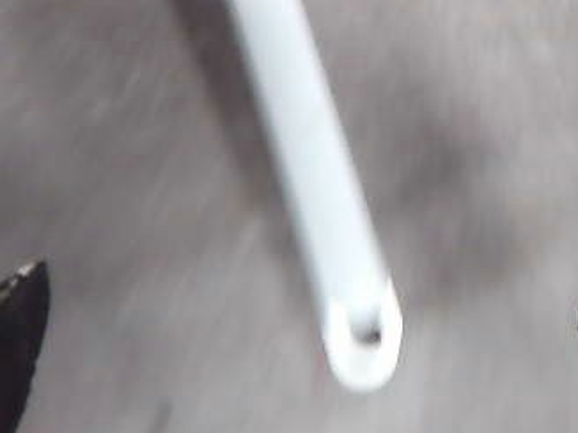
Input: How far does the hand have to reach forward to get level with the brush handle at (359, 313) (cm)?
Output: 7.3
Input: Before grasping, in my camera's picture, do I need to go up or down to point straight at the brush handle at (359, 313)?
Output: down
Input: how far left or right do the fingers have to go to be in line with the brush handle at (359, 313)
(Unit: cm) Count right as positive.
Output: +1.0
